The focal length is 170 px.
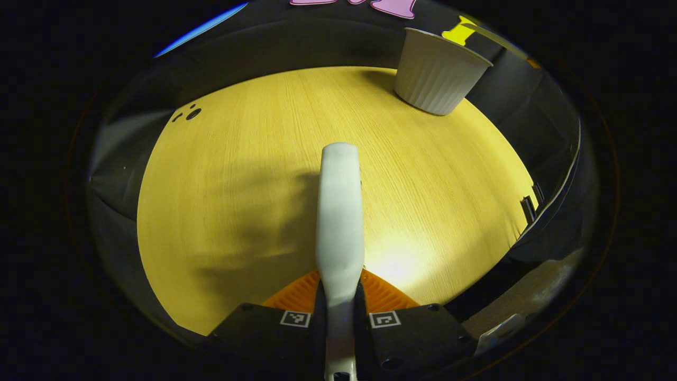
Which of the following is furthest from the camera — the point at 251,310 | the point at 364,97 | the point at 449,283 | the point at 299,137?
the point at 364,97

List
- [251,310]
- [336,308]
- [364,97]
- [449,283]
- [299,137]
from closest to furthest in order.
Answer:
[251,310], [336,308], [449,283], [299,137], [364,97]

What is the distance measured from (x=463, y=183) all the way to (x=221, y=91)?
656 mm

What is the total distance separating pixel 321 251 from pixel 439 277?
0.18 metres

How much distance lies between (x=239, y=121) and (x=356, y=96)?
0.26 m

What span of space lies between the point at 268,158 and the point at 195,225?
0.16 meters

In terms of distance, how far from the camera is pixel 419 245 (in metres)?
0.19

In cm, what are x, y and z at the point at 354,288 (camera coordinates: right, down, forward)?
(1.2, 8.0, 10.8)

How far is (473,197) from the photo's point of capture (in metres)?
0.23

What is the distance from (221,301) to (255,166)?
0.22 m

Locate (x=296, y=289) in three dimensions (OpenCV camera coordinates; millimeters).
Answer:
(-31, 83, 107)

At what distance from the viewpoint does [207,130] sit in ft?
0.82

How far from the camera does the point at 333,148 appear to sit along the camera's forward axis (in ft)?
0.49

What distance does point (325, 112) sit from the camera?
0.935 feet

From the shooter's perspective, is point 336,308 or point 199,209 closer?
point 336,308

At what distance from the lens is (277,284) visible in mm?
158

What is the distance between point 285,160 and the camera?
229 mm

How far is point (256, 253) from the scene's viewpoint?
0.17 m

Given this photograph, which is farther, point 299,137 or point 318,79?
point 318,79

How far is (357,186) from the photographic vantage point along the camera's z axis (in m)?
0.14

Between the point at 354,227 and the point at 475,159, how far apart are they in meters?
0.34

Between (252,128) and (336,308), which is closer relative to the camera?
(336,308)

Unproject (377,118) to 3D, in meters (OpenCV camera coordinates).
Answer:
(0.078, -0.163, 0.290)
